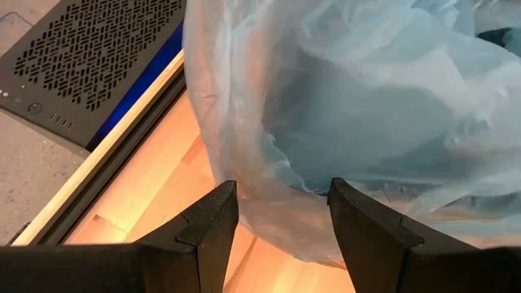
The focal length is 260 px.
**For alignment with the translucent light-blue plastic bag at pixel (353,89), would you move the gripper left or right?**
Right for the translucent light-blue plastic bag at pixel (353,89).

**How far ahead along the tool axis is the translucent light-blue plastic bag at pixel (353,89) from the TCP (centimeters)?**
I'd say 1.1 centimeters.

